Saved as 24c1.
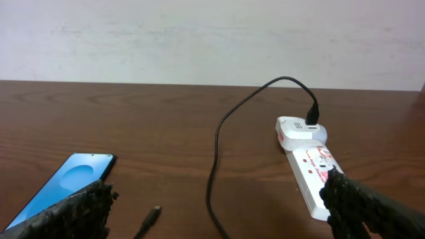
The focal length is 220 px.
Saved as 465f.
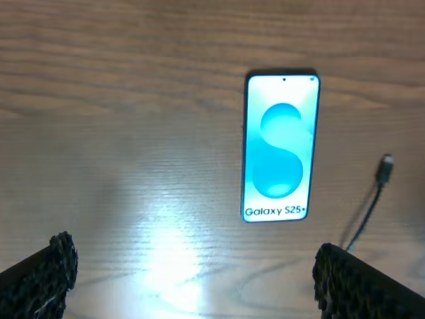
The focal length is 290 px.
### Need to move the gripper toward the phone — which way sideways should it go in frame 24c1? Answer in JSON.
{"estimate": "left"}

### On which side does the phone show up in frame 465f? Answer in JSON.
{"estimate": "right"}

